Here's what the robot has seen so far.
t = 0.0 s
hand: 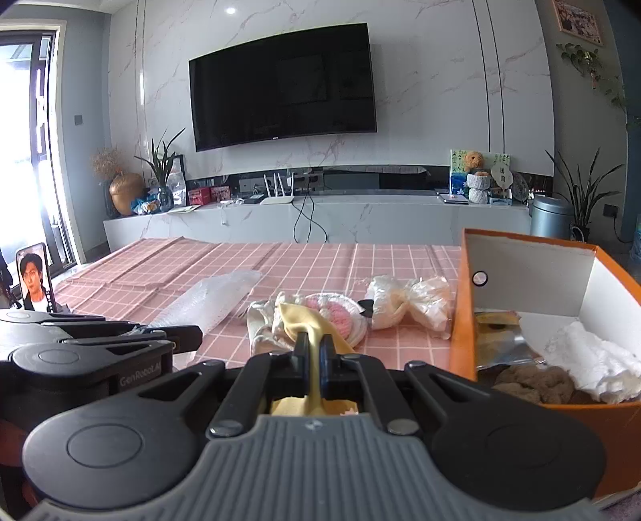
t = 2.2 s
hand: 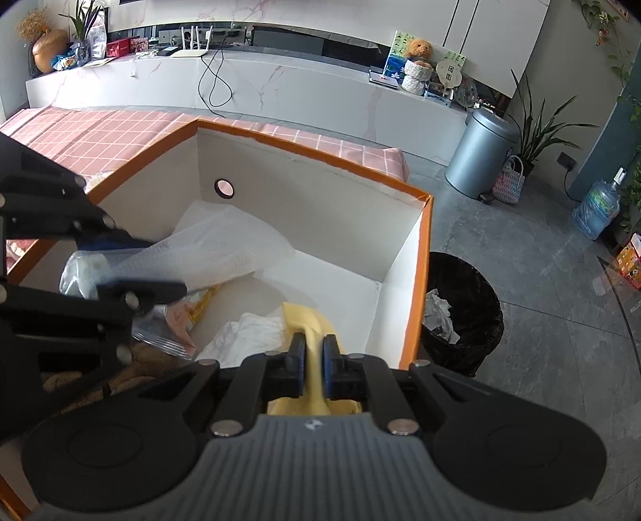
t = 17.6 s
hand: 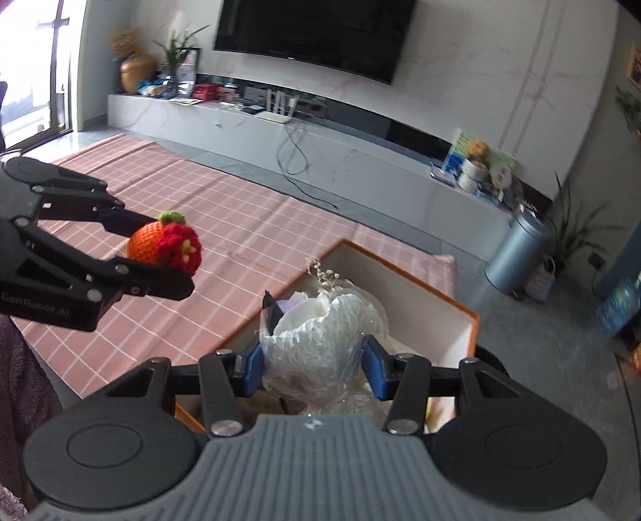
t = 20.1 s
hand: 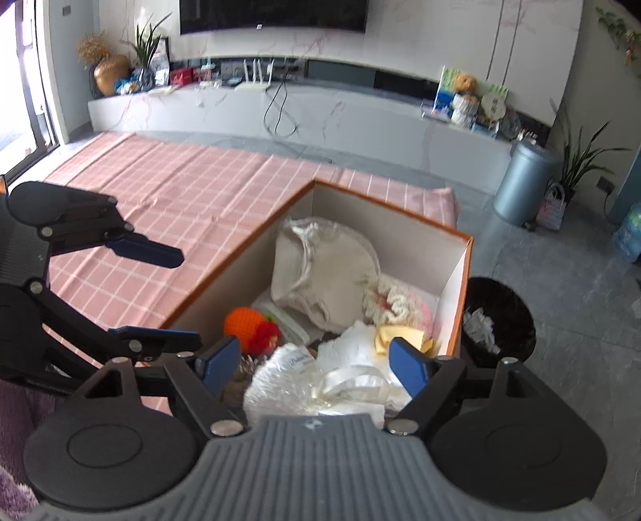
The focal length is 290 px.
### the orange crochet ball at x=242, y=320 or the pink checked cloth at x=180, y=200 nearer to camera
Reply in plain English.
Pretty sure it's the orange crochet ball.

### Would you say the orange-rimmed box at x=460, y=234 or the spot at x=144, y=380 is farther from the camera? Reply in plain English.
The orange-rimmed box at x=460, y=234 is the farther one.

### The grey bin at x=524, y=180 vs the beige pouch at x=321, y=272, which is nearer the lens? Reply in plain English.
the beige pouch

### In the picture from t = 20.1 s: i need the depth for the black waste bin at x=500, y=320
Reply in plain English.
Estimated at 0.67 m.

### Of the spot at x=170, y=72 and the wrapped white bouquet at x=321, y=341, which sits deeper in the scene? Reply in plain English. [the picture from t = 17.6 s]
The spot at x=170, y=72 is the farther one.

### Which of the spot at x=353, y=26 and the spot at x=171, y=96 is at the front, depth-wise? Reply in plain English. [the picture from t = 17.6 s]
the spot at x=353, y=26

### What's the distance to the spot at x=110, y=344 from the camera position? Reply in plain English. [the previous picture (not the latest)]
Roughly 0.31 m.

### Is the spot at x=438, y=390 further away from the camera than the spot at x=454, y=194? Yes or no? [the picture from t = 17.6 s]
No

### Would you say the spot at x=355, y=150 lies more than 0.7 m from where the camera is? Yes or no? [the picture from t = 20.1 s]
Yes

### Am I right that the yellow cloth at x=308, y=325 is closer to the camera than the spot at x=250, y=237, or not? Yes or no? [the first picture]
Yes

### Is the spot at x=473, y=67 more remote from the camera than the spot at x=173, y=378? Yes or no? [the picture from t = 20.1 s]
Yes

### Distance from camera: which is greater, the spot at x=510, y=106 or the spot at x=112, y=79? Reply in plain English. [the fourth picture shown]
The spot at x=112, y=79, by depth.

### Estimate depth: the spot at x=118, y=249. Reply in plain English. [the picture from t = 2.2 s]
It's 0.12 m away.

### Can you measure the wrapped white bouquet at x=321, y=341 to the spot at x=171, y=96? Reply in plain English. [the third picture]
I get 2.31 m.

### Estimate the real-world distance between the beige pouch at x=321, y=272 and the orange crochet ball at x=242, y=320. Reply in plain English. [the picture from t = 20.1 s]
Best guess: 0.10 m.

